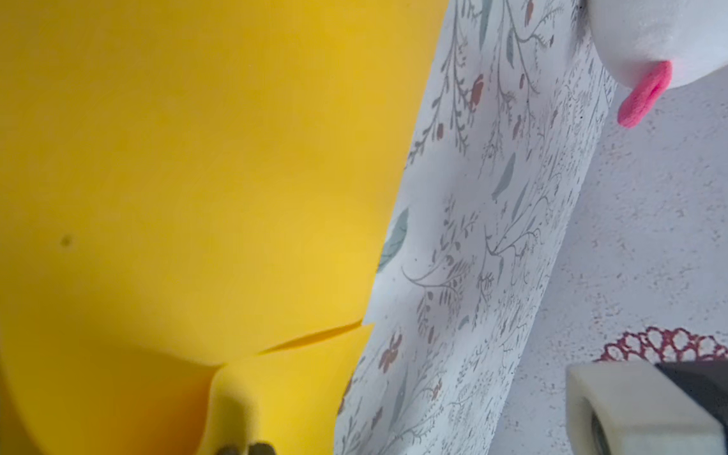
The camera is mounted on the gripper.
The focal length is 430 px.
Operator: depth from camera for the surface at (414, 59)
(in mm) Digits only.
Robot: 115
Operator: Based on this photo, what's the distance between the surface at (654, 106) and the surface at (12, 297)? (in mm) Digits only.
Robot: 782
Operator: how much further is the surface at (636, 96) than the surface at (156, 362) from the cam
(in mm) Digits only.
Robot: 207
